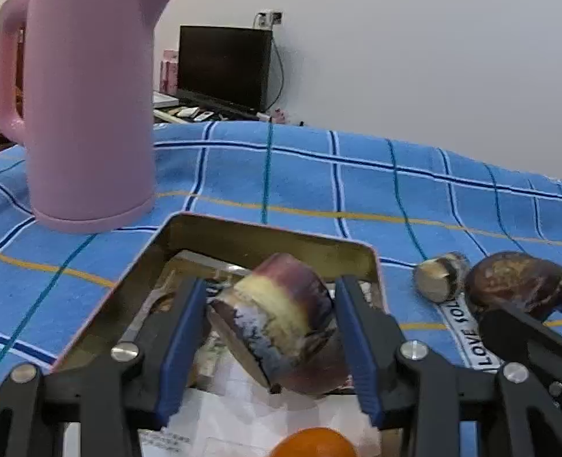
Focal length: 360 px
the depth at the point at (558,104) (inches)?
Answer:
About 38.5 in.
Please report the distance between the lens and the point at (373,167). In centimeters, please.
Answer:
I'd say 41.4 cm.
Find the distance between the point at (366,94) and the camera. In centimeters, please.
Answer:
Approximately 150.9 cm.
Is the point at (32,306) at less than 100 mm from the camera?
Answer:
no
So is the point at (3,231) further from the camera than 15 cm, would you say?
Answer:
yes
